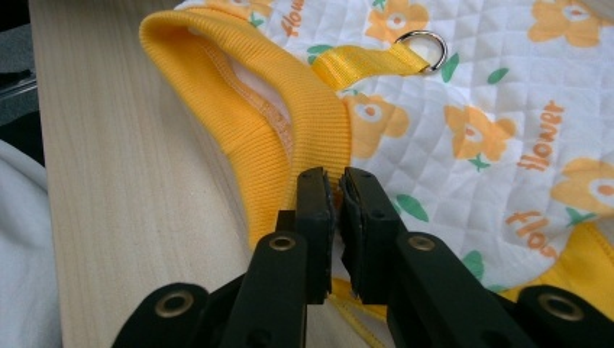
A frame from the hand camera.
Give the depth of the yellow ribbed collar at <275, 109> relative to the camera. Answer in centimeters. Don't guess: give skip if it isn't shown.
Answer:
approx. 12.1 centimetres
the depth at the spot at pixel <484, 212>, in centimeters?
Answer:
approx. 10.3 centimetres
